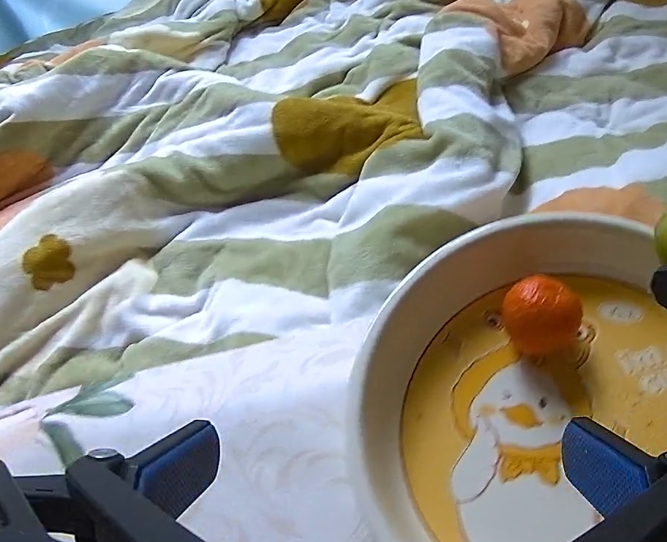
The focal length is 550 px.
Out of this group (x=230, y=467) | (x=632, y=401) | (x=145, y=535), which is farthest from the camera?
(x=230, y=467)

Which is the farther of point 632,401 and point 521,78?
point 521,78

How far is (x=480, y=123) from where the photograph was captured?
1.682 feet

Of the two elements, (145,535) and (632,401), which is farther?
(632,401)

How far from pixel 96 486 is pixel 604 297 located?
0.759ft

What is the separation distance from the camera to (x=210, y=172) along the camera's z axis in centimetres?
58.6

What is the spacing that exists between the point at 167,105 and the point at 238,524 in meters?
0.597

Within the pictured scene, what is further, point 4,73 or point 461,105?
point 4,73

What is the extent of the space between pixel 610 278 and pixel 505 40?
1.727ft

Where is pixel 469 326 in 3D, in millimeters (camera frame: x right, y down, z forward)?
(62, 25, 243)

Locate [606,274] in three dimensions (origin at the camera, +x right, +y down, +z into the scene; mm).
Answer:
(131, 1, 241)

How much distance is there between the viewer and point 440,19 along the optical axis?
67.2 centimetres

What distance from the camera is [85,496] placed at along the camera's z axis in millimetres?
80

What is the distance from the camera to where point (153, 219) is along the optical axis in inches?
22.74

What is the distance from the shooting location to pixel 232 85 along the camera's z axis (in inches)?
25.34

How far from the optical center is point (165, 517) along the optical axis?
75 mm

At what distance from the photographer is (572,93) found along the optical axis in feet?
2.086

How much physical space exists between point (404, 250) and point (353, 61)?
1.282 ft

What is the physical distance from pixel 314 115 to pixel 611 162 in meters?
0.326

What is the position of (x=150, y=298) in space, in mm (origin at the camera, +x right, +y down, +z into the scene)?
(-186, 26, 532)

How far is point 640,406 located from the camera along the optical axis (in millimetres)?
205

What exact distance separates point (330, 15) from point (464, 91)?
36.0 centimetres

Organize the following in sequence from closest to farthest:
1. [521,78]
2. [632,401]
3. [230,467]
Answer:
[632,401], [230,467], [521,78]
